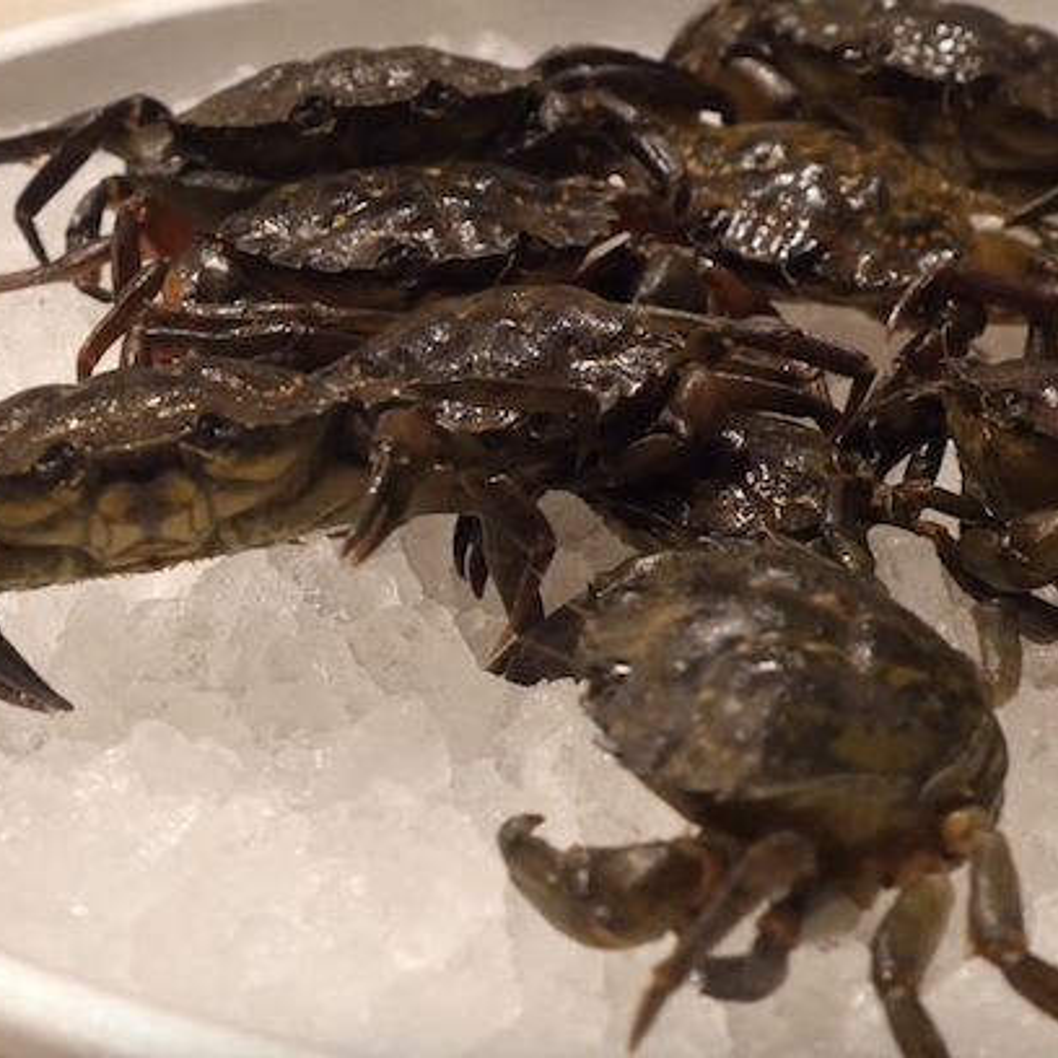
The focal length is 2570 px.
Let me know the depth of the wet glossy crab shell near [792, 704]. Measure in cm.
around 34.0 cm
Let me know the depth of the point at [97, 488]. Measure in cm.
around 39.0 cm
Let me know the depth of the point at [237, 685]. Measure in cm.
around 41.1 cm
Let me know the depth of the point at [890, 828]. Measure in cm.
around 34.3 cm
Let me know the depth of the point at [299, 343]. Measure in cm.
around 44.3 cm
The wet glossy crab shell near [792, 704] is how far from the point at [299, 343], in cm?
around 13.4 cm
